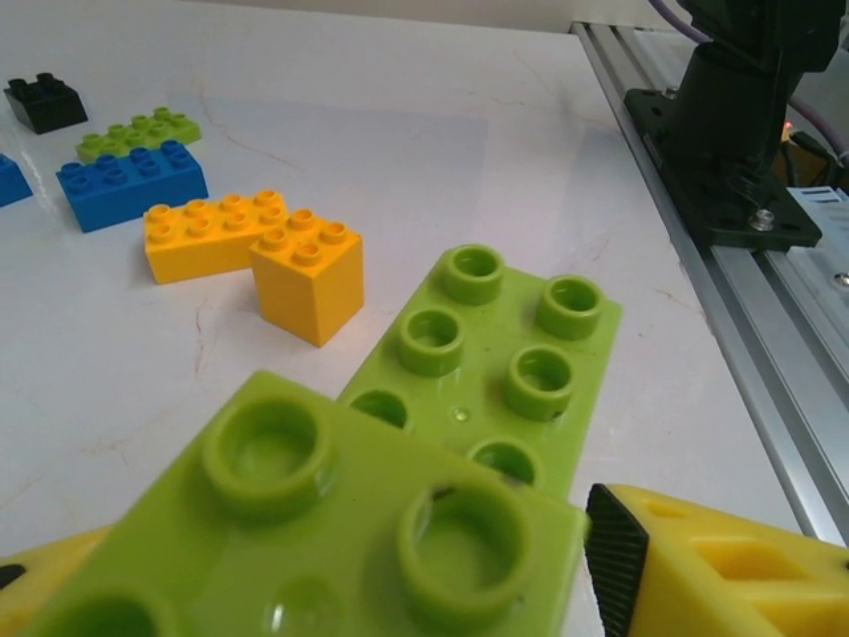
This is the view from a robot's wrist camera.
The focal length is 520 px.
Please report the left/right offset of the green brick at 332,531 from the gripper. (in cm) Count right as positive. -1.2
